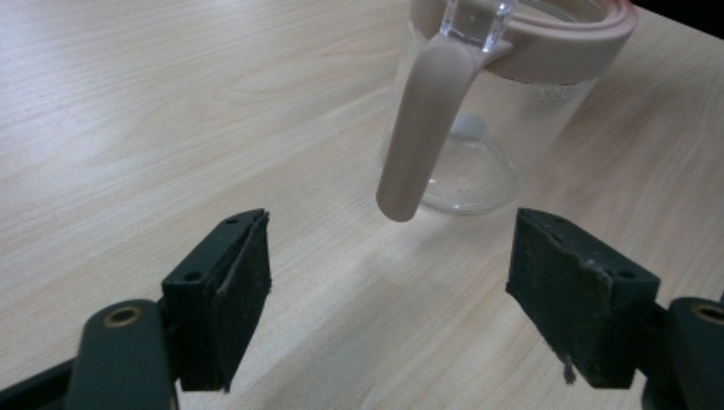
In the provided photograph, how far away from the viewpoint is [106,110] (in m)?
0.200

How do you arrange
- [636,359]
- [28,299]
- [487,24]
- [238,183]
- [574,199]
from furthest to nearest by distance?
[574,199] → [238,183] → [28,299] → [487,24] → [636,359]

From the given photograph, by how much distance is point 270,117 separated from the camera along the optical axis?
0.214 m

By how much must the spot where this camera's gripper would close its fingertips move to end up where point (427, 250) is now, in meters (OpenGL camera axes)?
(0.020, -0.013, -0.055)

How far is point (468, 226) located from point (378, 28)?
0.654ft

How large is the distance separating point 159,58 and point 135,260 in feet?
0.495

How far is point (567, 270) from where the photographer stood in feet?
0.253

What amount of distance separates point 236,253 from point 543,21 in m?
0.111

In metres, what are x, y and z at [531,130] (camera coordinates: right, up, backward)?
(0.067, 0.030, -0.146)

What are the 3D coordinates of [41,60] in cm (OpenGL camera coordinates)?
(-19.2, 8.7, -22.0)

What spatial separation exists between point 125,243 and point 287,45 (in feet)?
0.589

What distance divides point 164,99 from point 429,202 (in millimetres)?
160

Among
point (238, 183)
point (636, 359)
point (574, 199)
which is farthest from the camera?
point (574, 199)

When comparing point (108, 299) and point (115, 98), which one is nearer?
point (108, 299)

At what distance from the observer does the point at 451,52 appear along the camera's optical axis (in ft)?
0.350

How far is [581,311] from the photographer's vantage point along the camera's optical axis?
0.242 feet

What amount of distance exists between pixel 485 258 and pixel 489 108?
0.070 meters

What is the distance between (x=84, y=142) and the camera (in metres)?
0.183

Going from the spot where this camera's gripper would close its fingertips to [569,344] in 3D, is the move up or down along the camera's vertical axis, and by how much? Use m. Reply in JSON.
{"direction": "down", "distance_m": 0.022}

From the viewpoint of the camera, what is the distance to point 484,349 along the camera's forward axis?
5.61 inches

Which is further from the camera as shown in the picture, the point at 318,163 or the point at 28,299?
the point at 318,163

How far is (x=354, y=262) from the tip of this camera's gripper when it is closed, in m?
0.051

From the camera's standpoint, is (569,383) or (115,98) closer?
(569,383)

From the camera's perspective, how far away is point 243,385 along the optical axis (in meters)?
0.124

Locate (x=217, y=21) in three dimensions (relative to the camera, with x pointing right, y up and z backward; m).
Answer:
(-0.108, 0.138, -0.275)

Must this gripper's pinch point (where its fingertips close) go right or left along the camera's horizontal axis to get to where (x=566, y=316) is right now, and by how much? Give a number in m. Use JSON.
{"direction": "right", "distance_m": 0.034}

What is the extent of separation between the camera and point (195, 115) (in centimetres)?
20.6
